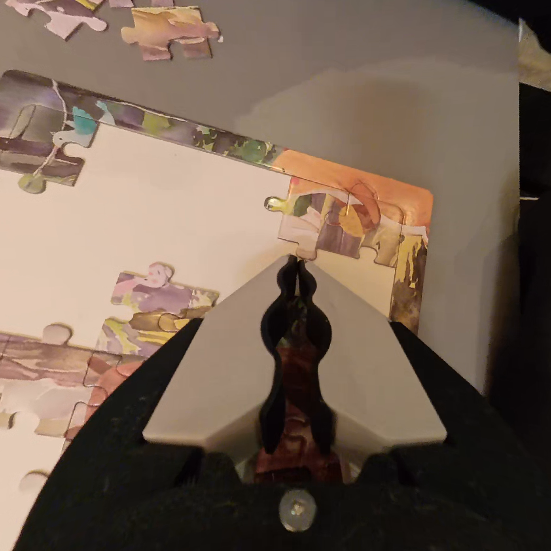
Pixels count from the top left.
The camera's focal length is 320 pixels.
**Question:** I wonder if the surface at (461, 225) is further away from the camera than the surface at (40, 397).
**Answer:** yes

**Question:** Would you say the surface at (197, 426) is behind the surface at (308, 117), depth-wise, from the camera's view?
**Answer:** no

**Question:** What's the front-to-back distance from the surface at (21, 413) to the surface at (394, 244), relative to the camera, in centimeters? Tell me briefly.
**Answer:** The surface at (394, 244) is farther by 3.3 centimeters.

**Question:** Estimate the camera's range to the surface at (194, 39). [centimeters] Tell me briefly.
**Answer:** Estimated at 18.0 centimeters.

